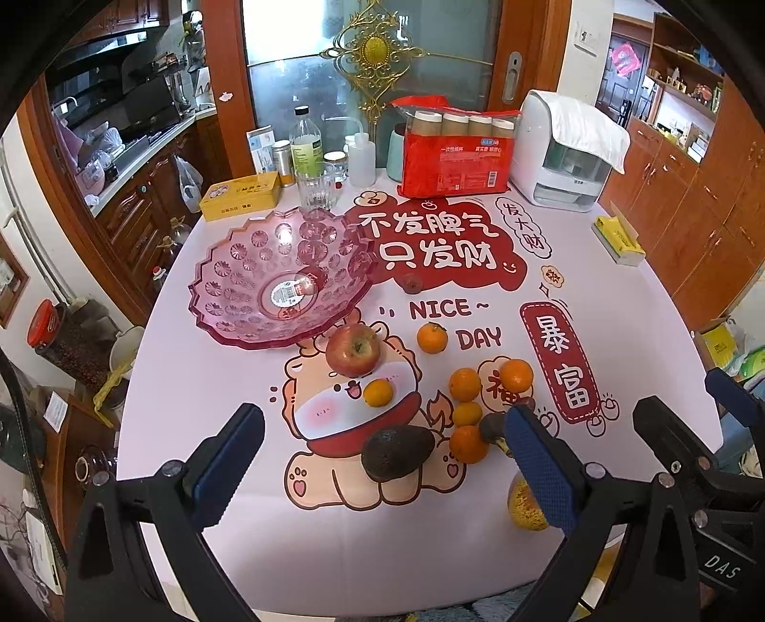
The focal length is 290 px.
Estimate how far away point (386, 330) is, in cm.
41.0
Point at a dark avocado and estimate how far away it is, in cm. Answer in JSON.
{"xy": [394, 452], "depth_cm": 26.8}
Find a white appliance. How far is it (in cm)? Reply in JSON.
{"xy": [567, 149], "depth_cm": 48.3}
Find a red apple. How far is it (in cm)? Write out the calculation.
Location: (354, 344)
Edges: (325, 350), (380, 350)
Size in pixels = 380 - 325 = 55 px
True size ~ 6.3 cm
Depth = focal length * true size / size in pixels = 290 * 6.3 / 55 = 33.2 cm
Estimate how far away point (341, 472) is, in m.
0.299
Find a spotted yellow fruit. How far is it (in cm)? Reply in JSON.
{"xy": [527, 515], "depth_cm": 22.9}
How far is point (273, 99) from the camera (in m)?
0.532
